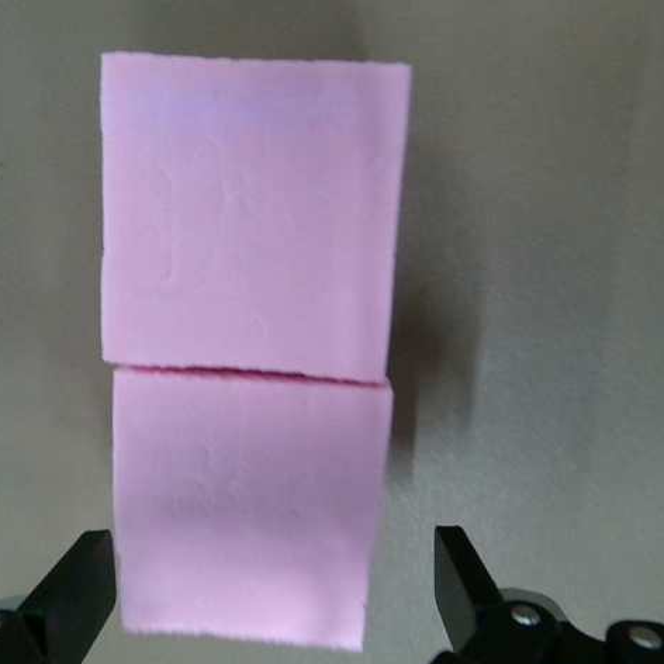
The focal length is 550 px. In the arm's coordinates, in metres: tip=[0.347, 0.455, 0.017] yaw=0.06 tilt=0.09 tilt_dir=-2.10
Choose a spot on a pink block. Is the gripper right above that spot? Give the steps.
Pink block: at (252, 172)
Spot straight below the gripper: (274, 538)
Error right in the image ≈ 0.002 m
Error up in the image ≈ 0.102 m
Image right, in the arm's axes = (cos(yaw), sin(yaw)) = (cos(0.06), sin(0.06)) = (0.998, 0.060)
Image up, in the arm's axes = (-sin(yaw), cos(yaw)) = (-0.060, 0.998)
Move = error right × image right + error up × image up = 0.002 × (0.998, 0.060) + 0.102 × (-0.060, 0.998) = (-0.004, 0.102) m
Goal = tip + move = (0.347, 0.455) + (-0.004, 0.102) = (0.343, 0.557) m
Distance to move = √((-0.004)² + 0.102²) = 0.102 m
Lined up (within 0.02 m)? 0.102 ≥ 0.02, so no
